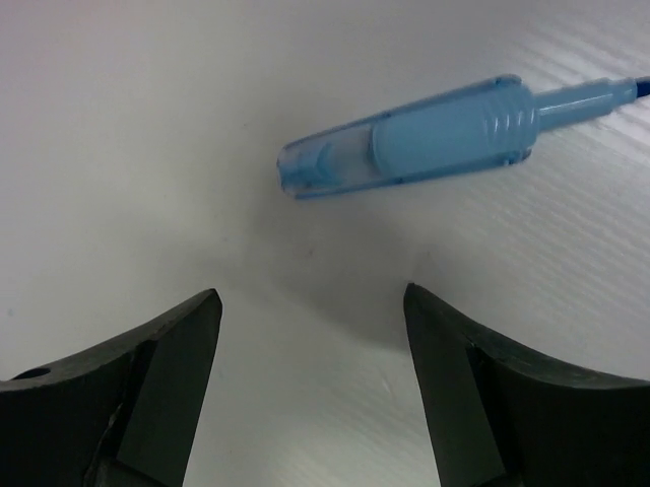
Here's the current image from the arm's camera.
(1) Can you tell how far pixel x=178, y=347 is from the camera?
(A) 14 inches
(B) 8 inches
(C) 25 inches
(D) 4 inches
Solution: D
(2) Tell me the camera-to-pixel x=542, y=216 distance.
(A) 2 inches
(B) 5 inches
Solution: B
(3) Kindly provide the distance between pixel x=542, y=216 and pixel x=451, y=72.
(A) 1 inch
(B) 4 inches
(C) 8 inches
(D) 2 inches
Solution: D
